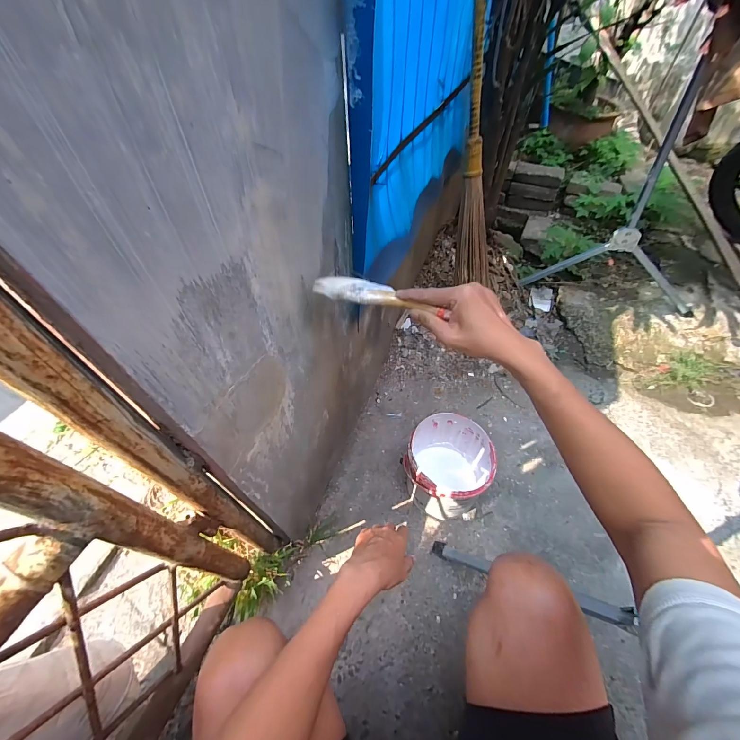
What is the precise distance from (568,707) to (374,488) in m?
0.525

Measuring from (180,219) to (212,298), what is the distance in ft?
0.228

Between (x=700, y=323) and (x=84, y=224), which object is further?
(x=700, y=323)

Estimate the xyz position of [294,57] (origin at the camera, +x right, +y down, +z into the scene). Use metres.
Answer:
(-0.069, -0.288, 0.300)

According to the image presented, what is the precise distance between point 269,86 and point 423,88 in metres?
0.571

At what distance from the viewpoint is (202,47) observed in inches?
8.66

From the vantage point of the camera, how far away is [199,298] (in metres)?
0.276

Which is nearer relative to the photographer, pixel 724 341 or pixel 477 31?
pixel 477 31

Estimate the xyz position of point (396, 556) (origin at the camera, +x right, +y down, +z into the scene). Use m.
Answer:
(0.035, 0.244, 0.427)

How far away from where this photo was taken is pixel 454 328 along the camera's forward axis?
1.172 feet

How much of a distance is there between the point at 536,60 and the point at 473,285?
3.487ft

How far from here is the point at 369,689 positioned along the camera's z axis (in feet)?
1.949

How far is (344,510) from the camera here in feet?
2.586

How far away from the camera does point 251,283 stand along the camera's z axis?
0.335m

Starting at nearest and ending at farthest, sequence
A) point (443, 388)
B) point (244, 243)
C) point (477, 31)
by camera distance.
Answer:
1. point (244, 243)
2. point (477, 31)
3. point (443, 388)

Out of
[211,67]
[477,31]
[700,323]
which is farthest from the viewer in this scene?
[700,323]

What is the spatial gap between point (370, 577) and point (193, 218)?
0.401 m

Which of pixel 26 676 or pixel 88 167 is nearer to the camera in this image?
pixel 88 167

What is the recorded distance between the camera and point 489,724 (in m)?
0.408

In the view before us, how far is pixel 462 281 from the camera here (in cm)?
91.2

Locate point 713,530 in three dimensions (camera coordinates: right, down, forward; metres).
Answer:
(0.799, 0.373, 0.759)

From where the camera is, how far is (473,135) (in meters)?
0.750

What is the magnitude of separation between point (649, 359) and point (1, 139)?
1389 millimetres
